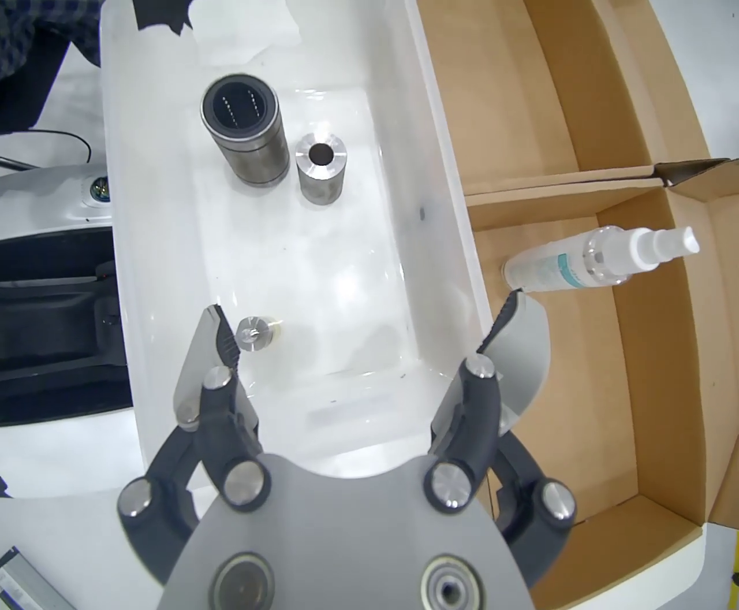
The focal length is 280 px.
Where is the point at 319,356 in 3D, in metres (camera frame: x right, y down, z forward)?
(-0.038, 0.057, 0.240)

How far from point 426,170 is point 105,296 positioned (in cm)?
62.4

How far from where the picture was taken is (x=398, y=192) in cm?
24.7

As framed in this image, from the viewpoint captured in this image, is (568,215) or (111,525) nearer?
(568,215)

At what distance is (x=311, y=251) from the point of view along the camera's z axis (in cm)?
24.5

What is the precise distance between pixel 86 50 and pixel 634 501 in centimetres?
94.3

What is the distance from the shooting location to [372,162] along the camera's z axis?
257 mm

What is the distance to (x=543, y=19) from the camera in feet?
0.899

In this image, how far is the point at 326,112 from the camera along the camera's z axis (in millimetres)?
255

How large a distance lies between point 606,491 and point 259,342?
37.6cm

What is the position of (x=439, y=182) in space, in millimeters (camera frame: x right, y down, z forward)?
(48, -69, 173)

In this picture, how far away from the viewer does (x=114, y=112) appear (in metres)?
0.150

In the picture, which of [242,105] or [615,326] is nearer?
[242,105]

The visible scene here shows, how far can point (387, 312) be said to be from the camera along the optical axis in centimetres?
24.9

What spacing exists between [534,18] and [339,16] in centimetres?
25.5

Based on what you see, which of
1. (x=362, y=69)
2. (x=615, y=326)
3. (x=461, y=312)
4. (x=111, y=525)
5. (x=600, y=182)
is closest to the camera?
(x=461, y=312)

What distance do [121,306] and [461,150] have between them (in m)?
0.295

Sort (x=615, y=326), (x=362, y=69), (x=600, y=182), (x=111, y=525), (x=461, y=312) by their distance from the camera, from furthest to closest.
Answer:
1. (x=111, y=525)
2. (x=615, y=326)
3. (x=362, y=69)
4. (x=600, y=182)
5. (x=461, y=312)

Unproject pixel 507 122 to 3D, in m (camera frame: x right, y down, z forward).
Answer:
(0.148, -0.173, 0.274)

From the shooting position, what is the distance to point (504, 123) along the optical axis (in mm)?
273

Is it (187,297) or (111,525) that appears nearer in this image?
(187,297)

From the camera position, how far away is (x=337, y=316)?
0.799ft

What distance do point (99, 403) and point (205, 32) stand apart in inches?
22.46
